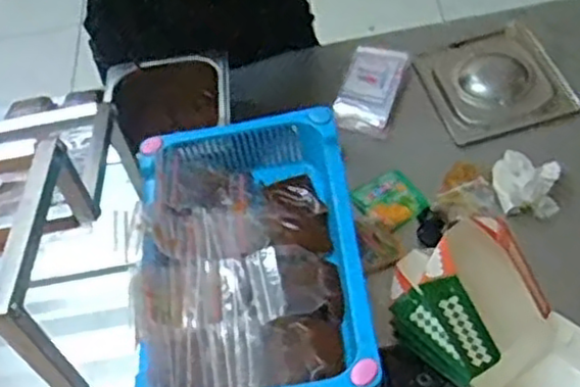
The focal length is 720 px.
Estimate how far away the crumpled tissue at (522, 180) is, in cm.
84.8
